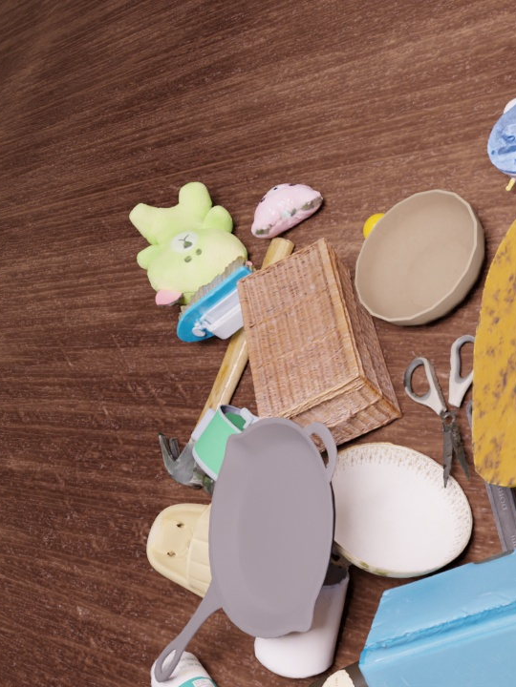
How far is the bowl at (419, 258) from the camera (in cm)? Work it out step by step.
Opposite edges: (420, 192), (420, 325)
Real size: about 14.1 cm
Size in the image = 325 - 192 = 133 px
Focal length: about 880 px
Depth = focal length * real size / size in the image = 880 * 14.1 / 133 = 93.3 cm
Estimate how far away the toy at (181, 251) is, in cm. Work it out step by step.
Opposite edges: (139, 203), (186, 302)
Real size: about 14.8 cm
Size in the image = sqrt((186 - 139)^2 + (302 - 203)^2) = 110 px
Depth = focal length * real size / size in the image = 880 * 14.8 / 110 = 118.4 cm
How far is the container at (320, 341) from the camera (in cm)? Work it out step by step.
Opposite edges: (283, 258), (339, 444)
Real size: about 20.6 cm
Size in the image = sqrt((339 - 283)^2 + (444 - 258)^2) = 194 px
Depth = focal length * real size / size in the image = 880 * 20.6 / 194 = 93.4 cm
